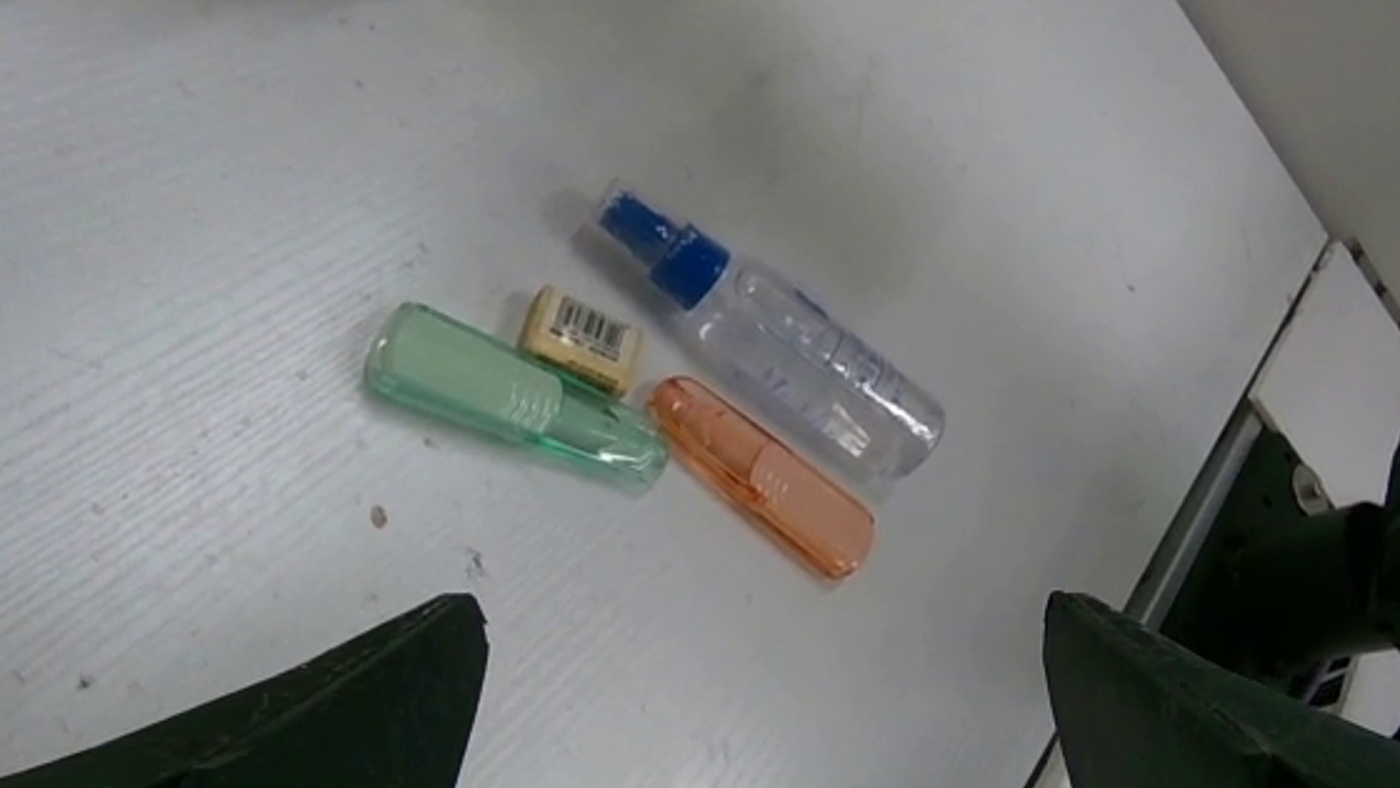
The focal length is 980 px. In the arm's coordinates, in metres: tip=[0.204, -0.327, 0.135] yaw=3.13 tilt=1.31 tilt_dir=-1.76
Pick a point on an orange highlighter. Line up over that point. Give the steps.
Orange highlighter: at (823, 529)
Spot straight below the gripper: (500, 723)
Gap right in the image ≈ 0.092 m
Gap up in the image ≈ 0.066 m
Image right, in the arm's axes = (cos(yaw), sin(yaw)) = (cos(3.13), sin(3.13)) = (-1.000, 0.012)
Image up, in the arm's axes = (-sin(yaw), cos(yaw)) = (-0.012, -1.000)
Move = gap right × image right + gap up × image up = 0.092 × (-1.000, 0.012) + 0.066 × (-0.012, -1.000) = (-0.093, -0.065) m
Target = tip + move = (0.204, -0.327) + (-0.093, -0.065) = (0.111, -0.392) m
Length of the move = √((-0.093)² + (-0.065)²) = 0.113 m
Lined up already (within 0.02 m)? 0.113 ≥ 0.02, so no
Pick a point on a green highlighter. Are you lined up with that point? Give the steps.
Green highlighter: at (433, 366)
Spot straight below the gripper: (500, 723)
Gap right in the image ≈ -0.032 m
Gap up in the image ≈ 0.086 m
Image right, in the arm's axes = (cos(yaw), sin(yaw)) = (cos(3.13), sin(3.13)) = (-1.000, 0.012)
Image up, in the arm's axes = (-sin(yaw), cos(yaw)) = (-0.012, -1.000)
Move = gap right × image right + gap up × image up = -0.032 × (-1.000, 0.012) + 0.086 × (-0.012, -1.000) = (0.031, -0.086) m
Target = tip + move = (0.204, -0.327) + (0.031, -0.086) = (0.235, -0.413) m
Length of the move = √(0.031² + (-0.086)²) = 0.091 m
Lined up (within 0.02 m)? 0.091 ≥ 0.02, so no
